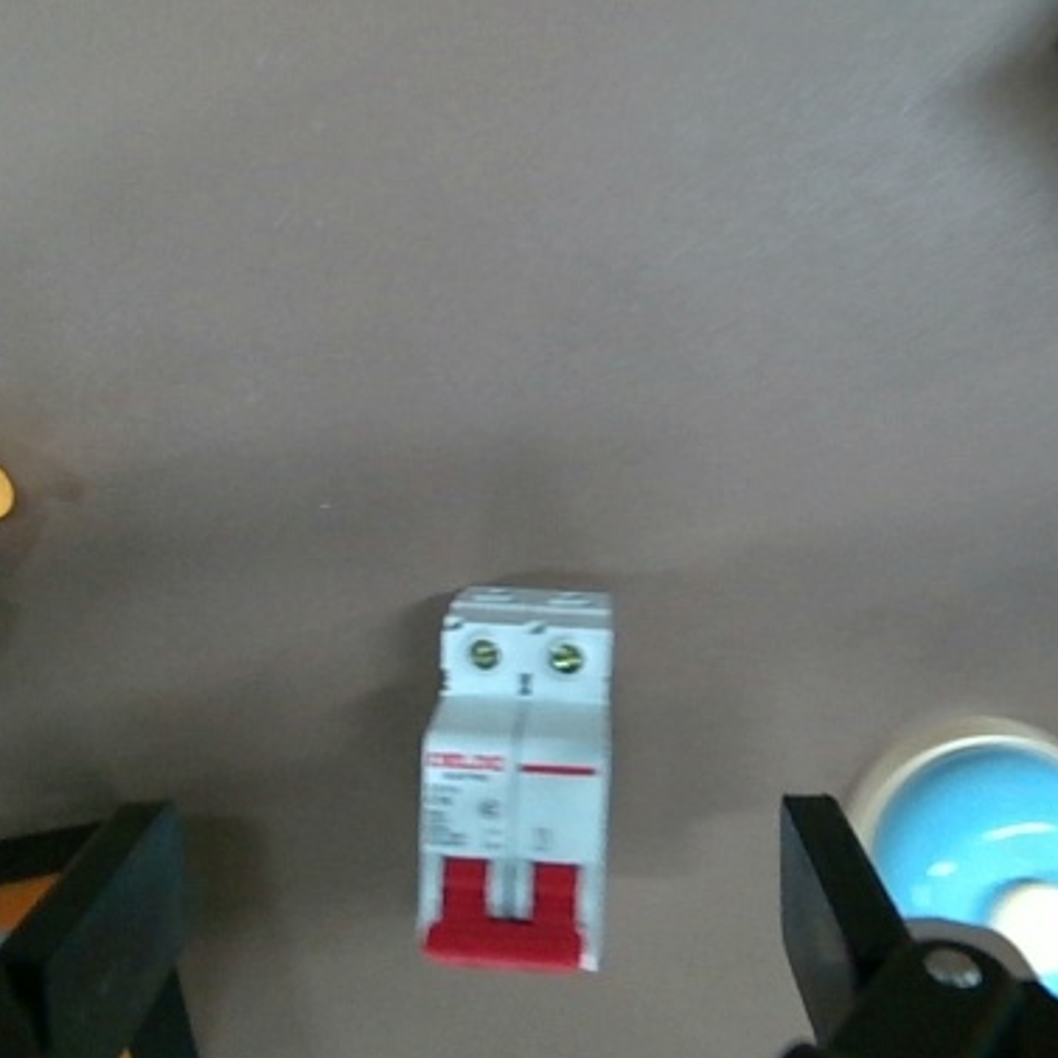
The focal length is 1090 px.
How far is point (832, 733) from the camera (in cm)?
27.3
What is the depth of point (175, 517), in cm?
27.7
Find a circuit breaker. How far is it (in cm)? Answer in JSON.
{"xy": [517, 775], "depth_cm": 21.2}
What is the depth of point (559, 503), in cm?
27.2
